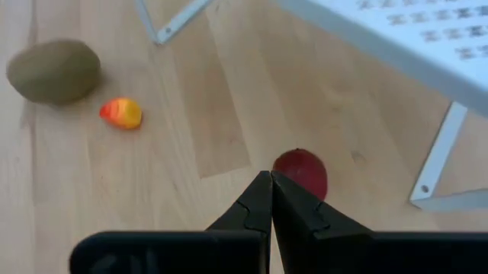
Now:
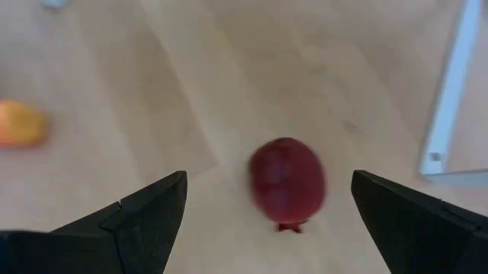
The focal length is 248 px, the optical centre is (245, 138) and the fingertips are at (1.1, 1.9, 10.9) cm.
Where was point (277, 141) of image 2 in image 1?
[296, 149]
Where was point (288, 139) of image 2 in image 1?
[304, 150]
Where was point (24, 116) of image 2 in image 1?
[135, 110]
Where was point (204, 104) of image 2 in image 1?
[248, 119]
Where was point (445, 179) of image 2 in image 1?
[429, 205]
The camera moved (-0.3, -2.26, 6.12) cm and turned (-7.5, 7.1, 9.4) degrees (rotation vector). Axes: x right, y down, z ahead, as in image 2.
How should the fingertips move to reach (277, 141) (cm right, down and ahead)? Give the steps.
In image 1: (296, 149)
Lens distortion: small
Corrected for the turn = (296, 149) rotated by (7.5, -7.1, -9.4) degrees = (263, 111)
Disparity in y = 111 − 141 = -30 px
Pixels from centre = 111 − 138 = -27 px
Depth = (focal length × move down − pixels from centre × move ahead) ÷ disparity = (248 × (-2.26) − (-27) × 6.12) ÷ (-30) = (-560.48 − (-165.24)) ÷ (-30) = -395.24 ÷ (-30) = 13.2 cm
Right of the camera = (x − centre x) × depth ÷ focal length = (277 − 245) × 13.2 ÷ 248 = 1.7 cm
Down from the camera = (y − centre y) × depth ÷ focal length = (141 − 138) × 13.2 ÷ 248 = 0.2 cm
Offset = (right, down, depth) − fingertips = (1.7, 0.2, 13.2) − (1.1, 1.9, 10.9) = (0.6, -1.7, 2.3) cm
Would closing now pinch that exact spot? no
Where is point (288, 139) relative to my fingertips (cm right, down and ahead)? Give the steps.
In image 1: (304, 150)
Lens distortion: small
Corrected for the turn = (304, 150) rotated by (7.5, -7.1, -9.4) degrees = (271, 111)
Disparity in y = 111 − 139 = -28 px
Pixels from centre = 111 − 138 = -27 px
Depth = (focal length × move down − pixels from centre × move ahead) ÷ disparity = (248 × (-2.26) − (-27) × 6.12) ÷ (-28) = (-560.48 − (-165.24)) ÷ (-28) = -395.24 ÷ (-28) = 14.1 cm
Right of the camera = (x − centre x) × depth ÷ focal length = (288 − 245) × 14.1 ÷ 248 = 2.4 cm
Down from the camera = (y − centre y) × depth ÷ focal length = (139 − 138) × 14.1 ÷ 248 = 0.1 cm
Offset = (right, down, depth) − fingertips = (2.4, 0.1, 14.1) − (1.1, 1.9, 10.9) = (1.3, -1.8, 3.2) cm
Would closing now pinch that exact spot? no
